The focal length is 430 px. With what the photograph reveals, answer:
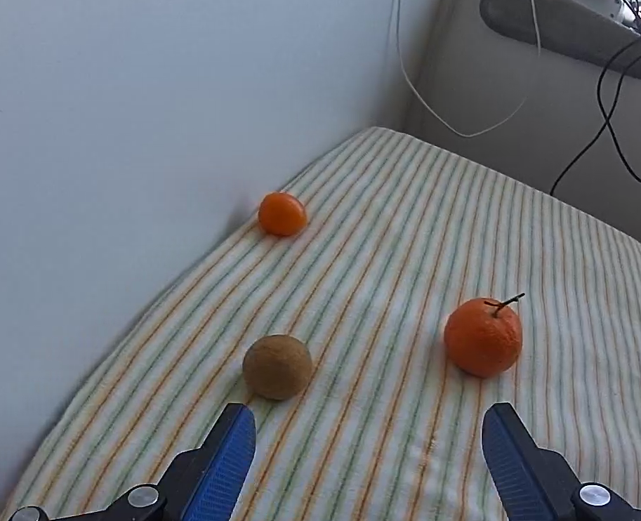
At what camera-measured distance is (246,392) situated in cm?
16.6

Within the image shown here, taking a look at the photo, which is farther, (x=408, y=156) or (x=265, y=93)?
(x=408, y=156)

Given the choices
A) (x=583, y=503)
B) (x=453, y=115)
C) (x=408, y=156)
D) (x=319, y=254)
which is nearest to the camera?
(x=583, y=503)

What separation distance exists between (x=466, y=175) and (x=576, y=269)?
12.6cm

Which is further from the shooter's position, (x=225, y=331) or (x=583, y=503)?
(x=225, y=331)

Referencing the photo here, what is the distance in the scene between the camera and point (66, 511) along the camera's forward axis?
115 millimetres

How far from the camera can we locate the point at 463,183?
1.114ft

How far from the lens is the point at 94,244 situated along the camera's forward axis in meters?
0.15

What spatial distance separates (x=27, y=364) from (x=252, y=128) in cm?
16.0

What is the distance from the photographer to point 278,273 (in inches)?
8.78

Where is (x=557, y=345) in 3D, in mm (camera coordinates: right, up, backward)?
(131, -46, -212)

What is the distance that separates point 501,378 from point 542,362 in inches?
1.18

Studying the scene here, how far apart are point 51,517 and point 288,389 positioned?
0.11 m

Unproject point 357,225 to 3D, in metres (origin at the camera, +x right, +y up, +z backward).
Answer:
(0.023, 0.022, -0.266)

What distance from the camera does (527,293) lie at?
0.25 m

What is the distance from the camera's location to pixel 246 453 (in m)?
0.10

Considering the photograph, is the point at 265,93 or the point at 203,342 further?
the point at 265,93

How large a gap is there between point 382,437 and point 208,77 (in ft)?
0.54

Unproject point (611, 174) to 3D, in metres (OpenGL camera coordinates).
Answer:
(0.378, 0.123, -0.469)

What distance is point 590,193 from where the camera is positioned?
1.628 ft

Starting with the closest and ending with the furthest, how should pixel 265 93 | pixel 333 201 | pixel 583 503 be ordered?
pixel 583 503
pixel 265 93
pixel 333 201

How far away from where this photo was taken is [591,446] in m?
0.16
